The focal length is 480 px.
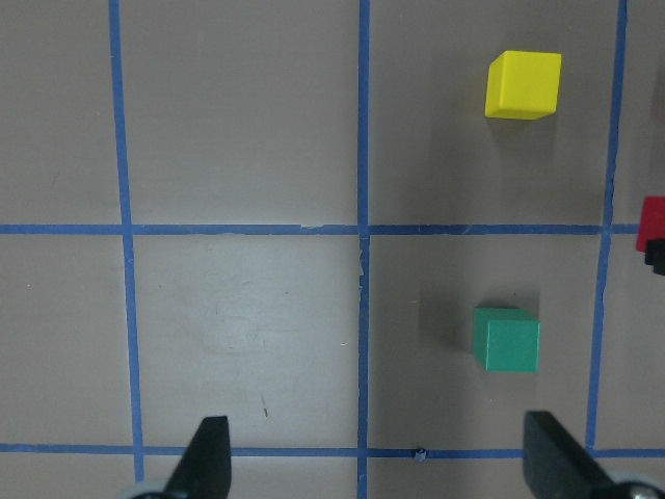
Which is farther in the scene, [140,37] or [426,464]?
[426,464]

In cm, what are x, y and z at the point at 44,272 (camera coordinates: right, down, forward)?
(-30.4, 2.5, 49.8)

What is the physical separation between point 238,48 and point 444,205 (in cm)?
25.3

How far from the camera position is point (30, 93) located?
0.474 metres

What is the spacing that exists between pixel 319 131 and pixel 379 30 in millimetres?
111

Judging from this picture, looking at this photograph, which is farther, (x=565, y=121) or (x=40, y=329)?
(x=40, y=329)

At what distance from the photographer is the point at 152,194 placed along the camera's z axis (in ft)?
1.592

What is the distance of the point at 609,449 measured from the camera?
0.511 metres

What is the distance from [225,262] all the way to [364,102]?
0.212m

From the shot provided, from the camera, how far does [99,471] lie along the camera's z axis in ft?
1.725

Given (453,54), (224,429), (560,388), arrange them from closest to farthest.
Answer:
(224,429) < (453,54) < (560,388)

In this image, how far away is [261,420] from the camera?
20.25 inches

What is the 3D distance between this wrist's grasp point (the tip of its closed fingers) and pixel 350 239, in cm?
33.4

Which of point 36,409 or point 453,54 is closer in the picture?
point 453,54

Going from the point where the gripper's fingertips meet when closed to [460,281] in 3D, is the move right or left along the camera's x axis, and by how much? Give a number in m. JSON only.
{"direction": "right", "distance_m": 0.114}

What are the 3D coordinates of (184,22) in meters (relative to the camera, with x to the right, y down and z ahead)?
(-0.147, -0.218, 0.463)

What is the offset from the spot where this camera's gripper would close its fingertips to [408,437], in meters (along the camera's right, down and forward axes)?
(0.065, 0.143, 0.353)

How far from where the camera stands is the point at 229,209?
486 millimetres

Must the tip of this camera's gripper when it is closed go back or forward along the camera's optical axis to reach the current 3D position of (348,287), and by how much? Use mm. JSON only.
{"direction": "forward", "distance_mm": 333}

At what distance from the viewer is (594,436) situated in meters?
0.509

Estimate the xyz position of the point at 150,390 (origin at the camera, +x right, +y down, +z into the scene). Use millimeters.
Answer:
(-199, 151, 512)

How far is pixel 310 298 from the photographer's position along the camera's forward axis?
0.496m

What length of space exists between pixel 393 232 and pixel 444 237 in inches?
2.03

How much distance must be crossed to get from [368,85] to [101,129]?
0.879 ft

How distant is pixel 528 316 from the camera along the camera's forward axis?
46.0 centimetres

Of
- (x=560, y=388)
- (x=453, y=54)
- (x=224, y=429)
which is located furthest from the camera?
(x=560, y=388)

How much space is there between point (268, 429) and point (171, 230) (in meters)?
0.235
